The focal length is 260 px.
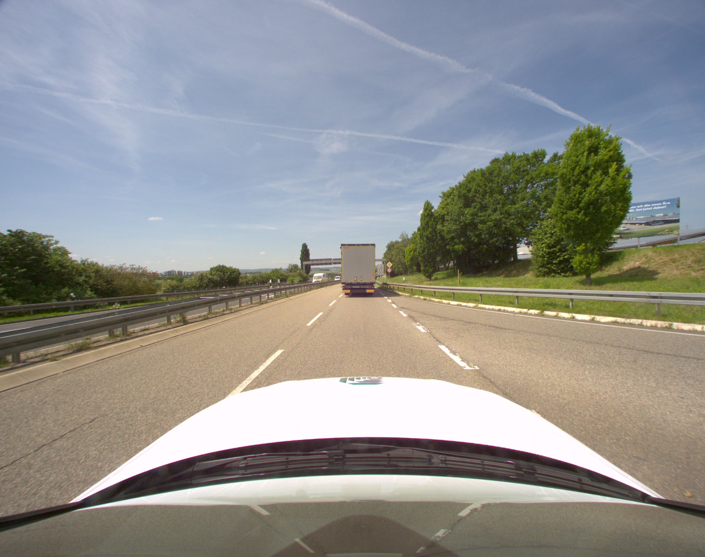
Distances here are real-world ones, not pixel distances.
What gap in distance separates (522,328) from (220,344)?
794 cm

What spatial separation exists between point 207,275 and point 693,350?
194 ft

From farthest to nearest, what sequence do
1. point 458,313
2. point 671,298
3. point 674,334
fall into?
point 458,313
point 671,298
point 674,334

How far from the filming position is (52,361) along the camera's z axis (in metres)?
4.54

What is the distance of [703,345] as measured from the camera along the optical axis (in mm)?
5210

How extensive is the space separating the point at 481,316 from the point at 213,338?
870 cm

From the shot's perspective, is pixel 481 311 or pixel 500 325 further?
pixel 481 311

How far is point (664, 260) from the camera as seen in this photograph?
14017 millimetres

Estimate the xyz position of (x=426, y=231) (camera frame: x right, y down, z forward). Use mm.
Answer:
(8412, -5535, 32227)

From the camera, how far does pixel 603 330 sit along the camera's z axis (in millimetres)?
6818

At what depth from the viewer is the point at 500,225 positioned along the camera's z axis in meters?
23.5

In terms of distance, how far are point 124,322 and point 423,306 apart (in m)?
11.3

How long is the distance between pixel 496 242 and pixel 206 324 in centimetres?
2417

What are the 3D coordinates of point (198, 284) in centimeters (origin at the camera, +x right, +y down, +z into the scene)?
(-3039, 147, 5035)

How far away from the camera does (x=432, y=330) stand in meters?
7.40

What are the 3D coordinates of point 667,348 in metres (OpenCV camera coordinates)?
(6.05, 1.37, 5.14)

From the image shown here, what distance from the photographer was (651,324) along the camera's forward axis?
7.09 metres

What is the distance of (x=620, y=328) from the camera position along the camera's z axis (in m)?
6.95

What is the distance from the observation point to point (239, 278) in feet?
205

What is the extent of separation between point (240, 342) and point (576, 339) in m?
7.82

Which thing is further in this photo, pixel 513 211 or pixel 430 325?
pixel 513 211

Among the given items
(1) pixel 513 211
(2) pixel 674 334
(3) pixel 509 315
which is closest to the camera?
(2) pixel 674 334

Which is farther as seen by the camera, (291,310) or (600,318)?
(291,310)
